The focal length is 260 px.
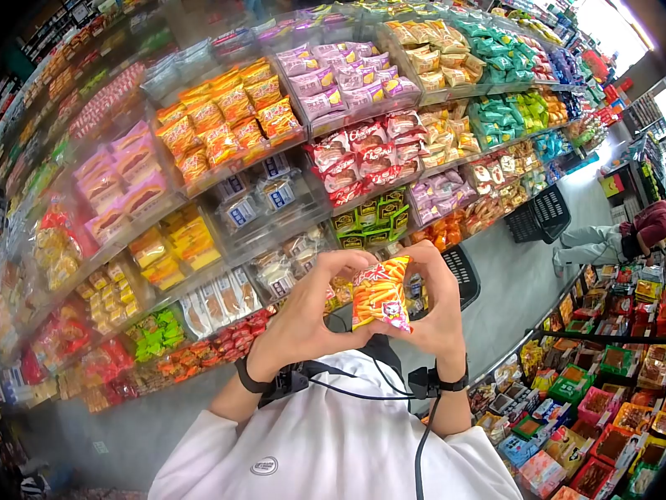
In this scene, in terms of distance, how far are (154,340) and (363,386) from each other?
2.483 ft

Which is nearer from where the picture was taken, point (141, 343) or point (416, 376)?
point (416, 376)

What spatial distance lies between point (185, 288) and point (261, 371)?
1.837 ft

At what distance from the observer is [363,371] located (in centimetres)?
51.7

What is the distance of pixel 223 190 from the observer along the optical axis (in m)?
0.631

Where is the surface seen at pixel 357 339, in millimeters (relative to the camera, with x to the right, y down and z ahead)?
(26, 93, 258)

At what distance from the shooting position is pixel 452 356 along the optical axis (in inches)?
11.16

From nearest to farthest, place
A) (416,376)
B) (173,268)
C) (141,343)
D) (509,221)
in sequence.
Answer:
(416,376)
(173,268)
(141,343)
(509,221)

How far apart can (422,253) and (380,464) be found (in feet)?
0.805

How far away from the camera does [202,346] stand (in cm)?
84.3

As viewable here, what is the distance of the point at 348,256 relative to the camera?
9.77 inches

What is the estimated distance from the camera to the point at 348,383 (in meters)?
0.439

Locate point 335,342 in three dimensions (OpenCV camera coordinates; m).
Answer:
(0.003, 0.098, 0.260)

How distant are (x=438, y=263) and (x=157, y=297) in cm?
81.8

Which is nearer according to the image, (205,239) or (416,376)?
(416,376)

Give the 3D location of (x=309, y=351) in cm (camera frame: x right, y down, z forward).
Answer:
(-2.5, 11.0, 26.4)

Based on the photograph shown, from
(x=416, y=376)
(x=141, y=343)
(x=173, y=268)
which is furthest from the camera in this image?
(x=141, y=343)

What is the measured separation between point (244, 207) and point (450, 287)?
0.591 meters

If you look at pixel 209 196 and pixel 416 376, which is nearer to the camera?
pixel 416 376

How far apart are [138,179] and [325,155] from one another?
435 mm

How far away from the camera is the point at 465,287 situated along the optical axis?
1.380m

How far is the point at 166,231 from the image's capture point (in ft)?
2.090

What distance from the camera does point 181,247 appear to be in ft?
2.113
